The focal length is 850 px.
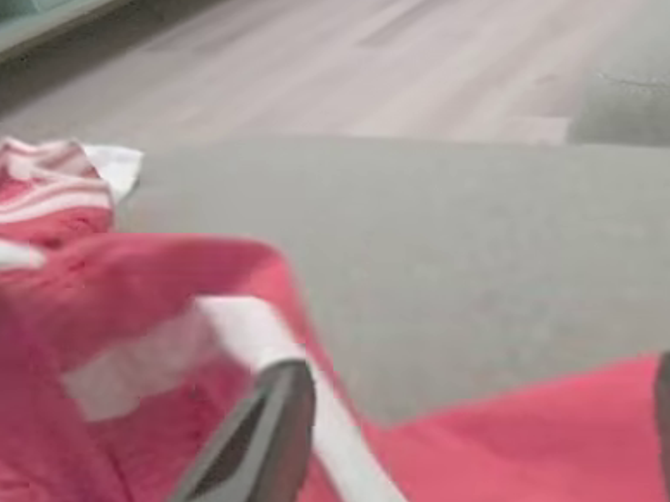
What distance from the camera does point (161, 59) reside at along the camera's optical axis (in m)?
2.263

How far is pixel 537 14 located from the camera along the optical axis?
1776 millimetres

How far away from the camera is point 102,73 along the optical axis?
2.327 meters

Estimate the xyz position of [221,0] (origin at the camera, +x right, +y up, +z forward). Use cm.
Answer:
(-32.7, 74.7, 269.9)

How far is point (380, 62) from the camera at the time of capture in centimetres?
177.7

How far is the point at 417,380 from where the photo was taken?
254mm

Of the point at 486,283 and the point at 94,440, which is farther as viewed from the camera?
the point at 486,283

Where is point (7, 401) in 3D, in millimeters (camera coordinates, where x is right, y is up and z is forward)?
(-65, -31, 182)

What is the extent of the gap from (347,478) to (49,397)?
0.233ft

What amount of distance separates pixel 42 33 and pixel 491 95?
1.249 metres

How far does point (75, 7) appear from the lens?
2.280 meters

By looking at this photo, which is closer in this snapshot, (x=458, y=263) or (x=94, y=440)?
(x=94, y=440)

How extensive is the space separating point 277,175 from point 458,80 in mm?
1175

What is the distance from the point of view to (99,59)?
2467 millimetres

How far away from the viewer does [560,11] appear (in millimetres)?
1758

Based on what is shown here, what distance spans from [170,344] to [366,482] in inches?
2.47

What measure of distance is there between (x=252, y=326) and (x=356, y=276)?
0.141 metres

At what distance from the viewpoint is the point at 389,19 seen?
202.6 cm

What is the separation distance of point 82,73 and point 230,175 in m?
2.046

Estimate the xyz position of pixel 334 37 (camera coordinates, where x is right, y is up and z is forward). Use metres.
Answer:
(0.004, 0.491, 2.026)
